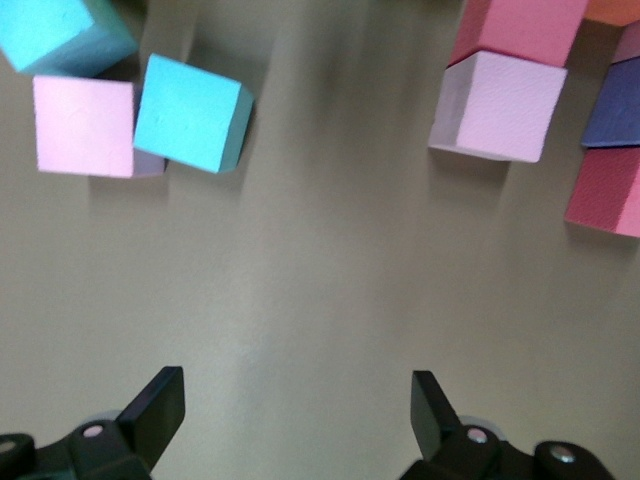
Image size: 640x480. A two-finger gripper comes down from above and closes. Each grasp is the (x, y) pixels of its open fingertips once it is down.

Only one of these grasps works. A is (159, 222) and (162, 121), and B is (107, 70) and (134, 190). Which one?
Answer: B

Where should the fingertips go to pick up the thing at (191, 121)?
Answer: [[139, 74], [150, 187]]

